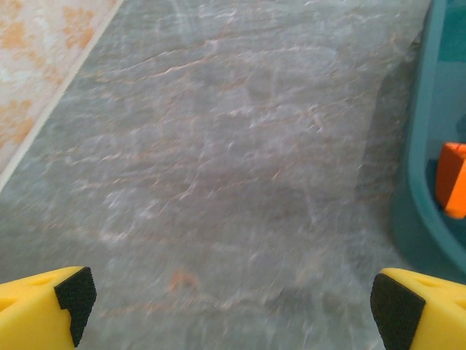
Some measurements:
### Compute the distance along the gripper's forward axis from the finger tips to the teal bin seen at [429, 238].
Something like 2.2 centimeters.

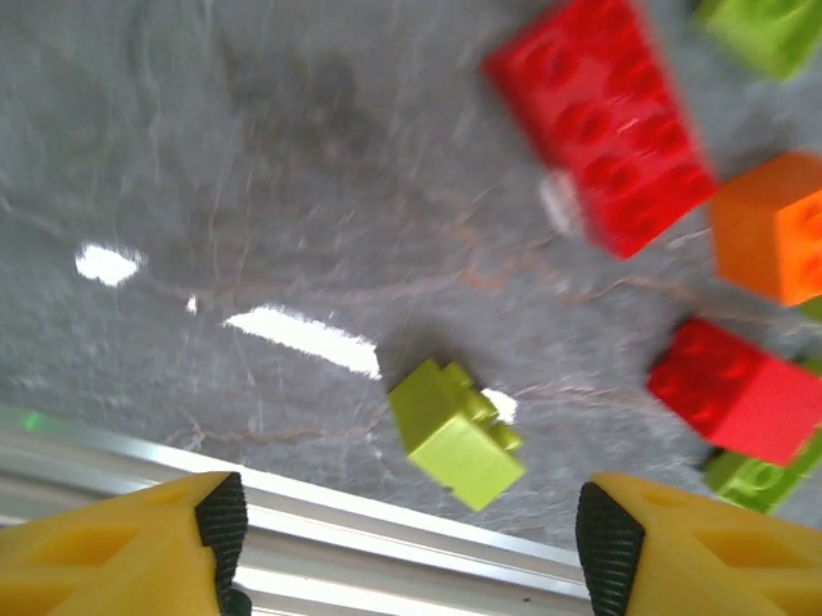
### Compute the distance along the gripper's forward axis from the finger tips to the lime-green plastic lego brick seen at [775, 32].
Something like 8.4 centimeters.

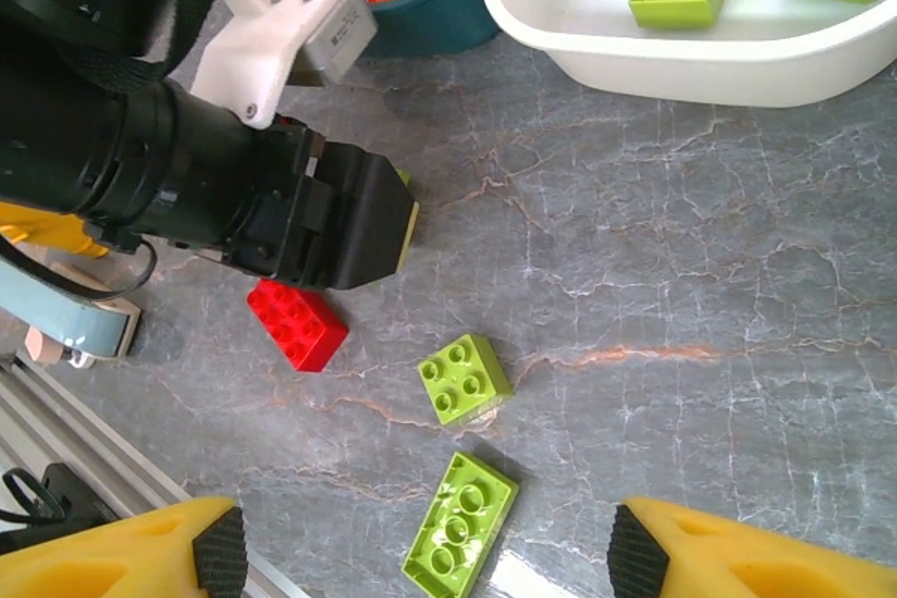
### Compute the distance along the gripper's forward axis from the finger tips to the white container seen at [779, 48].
Something like 12.0 centimeters.

